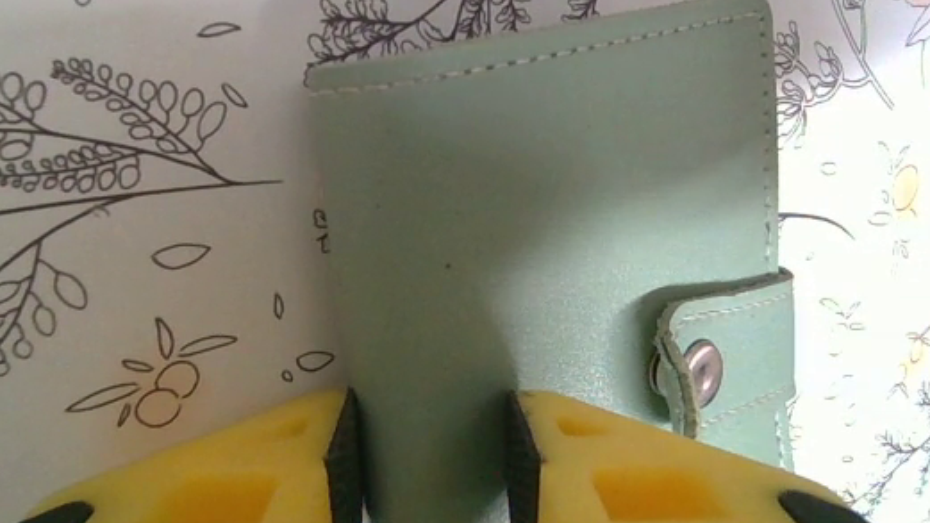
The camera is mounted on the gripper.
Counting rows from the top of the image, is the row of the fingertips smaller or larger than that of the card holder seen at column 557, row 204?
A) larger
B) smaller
A)
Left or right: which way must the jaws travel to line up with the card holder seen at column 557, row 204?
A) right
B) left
A)
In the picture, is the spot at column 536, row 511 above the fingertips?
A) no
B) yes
A)
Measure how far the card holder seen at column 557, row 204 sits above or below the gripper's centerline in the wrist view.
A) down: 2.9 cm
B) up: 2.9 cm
B)
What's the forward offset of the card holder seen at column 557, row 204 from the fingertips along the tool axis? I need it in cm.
0.9 cm
